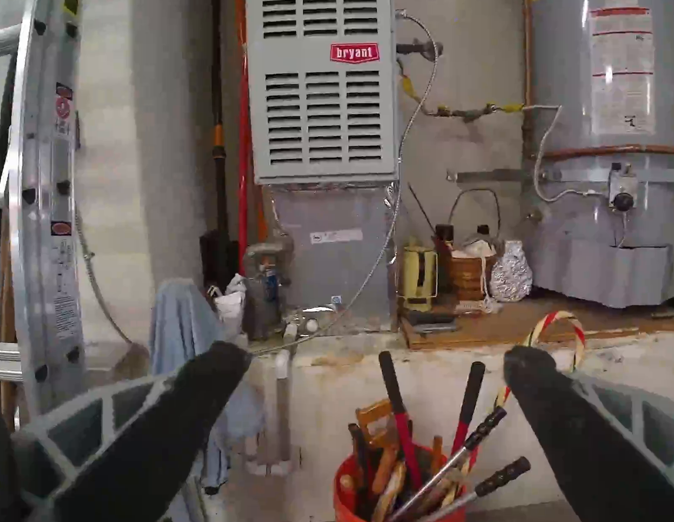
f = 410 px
distance camera the spot at (170, 30)
Report lengths in cm. Return JSON.
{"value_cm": 113.7}

How far from the camera would you say the spot at (276, 206) is? Report lengths in cm. Return JSON.
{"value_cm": 118.9}

Depth check: is the spot at (643, 346) in front of the spot at (563, 206) from the camera's point of view? Return JSON.
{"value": true}

If you measured straight from the spot at (179, 50) to the spot at (563, 206) with a ruler, what would you get? Report lengths in cm. Return JSON.
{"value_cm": 130.6}

How much distance separates the camera from the spot at (179, 50)? Report lengths in cm. Return JSON.
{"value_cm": 121.6}

Give the depth of the spot at (603, 74) relative to the camera. Report lengths in cm. Return JSON.
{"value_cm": 108.0}

